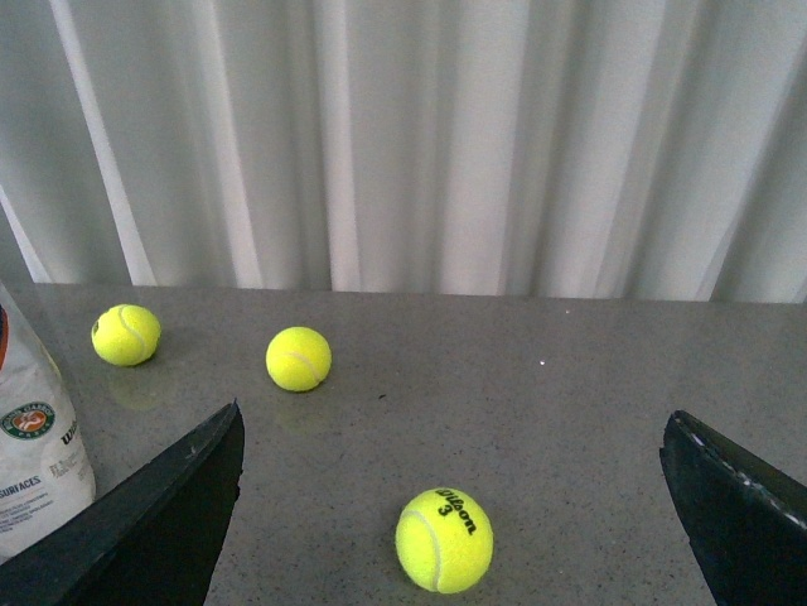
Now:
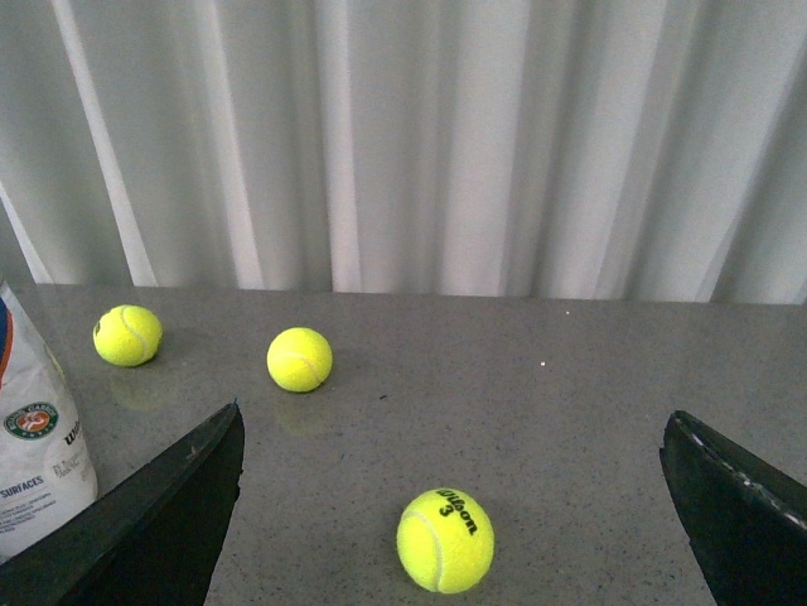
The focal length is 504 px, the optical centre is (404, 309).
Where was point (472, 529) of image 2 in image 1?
[471, 529]
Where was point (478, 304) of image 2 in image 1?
[477, 303]
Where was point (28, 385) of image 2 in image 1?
[24, 385]
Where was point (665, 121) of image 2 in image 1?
[664, 120]
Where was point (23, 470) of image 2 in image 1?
[19, 470]
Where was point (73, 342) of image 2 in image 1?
[72, 342]
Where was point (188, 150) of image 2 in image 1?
[186, 150]
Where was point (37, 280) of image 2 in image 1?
[35, 280]
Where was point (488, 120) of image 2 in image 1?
[487, 119]
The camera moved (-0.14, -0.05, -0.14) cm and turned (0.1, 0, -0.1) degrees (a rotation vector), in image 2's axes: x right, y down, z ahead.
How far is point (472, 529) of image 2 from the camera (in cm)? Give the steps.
Same point in image 1: (471, 529)
Lens distortion: small
Without the rotation = (471, 529) rotated by (-0.1, 0, 0.1) degrees = (471, 530)
Disparity in x = 471 - 472 = -1 px, too small to triangulate
Depth: about 32.4 cm
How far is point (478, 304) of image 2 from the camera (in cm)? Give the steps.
Same point in image 1: (477, 303)
Lens distortion: small
Without the rotation = (477, 303) rotated by (-0.1, 0, 0.1) degrees = (477, 304)
Disparity in x = 477 - 478 = -1 px, too small to triangulate
Depth: about 69.9 cm
